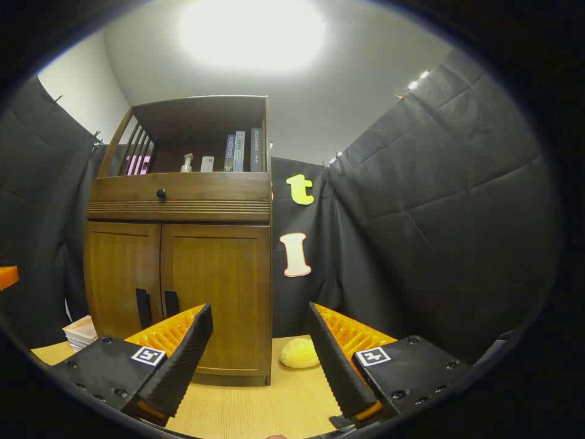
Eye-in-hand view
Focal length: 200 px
Need the closer of the point at (180, 203) and the shelved books seen at (239, 151) to the camera.
Answer:
point at (180, 203)
Where along the depth axis is the point at (124, 164), counting from the camera, in inches?
Answer:
20.9
Estimate the depth separation of the point at (329, 223) relative to the point at (230, 246). (in inches)
Answer:
38.6
